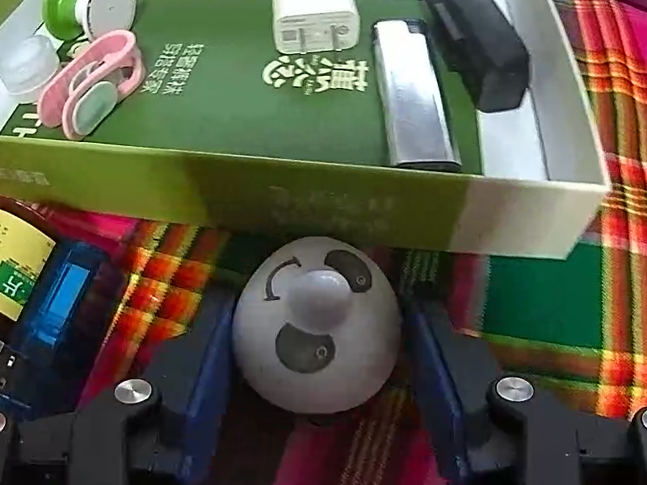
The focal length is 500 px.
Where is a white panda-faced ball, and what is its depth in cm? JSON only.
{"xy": [318, 319], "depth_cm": 10.1}
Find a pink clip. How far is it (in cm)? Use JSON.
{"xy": [111, 53], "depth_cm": 18.4}
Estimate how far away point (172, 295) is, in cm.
13.3
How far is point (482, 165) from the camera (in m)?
0.155
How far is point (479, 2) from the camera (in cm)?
16.9
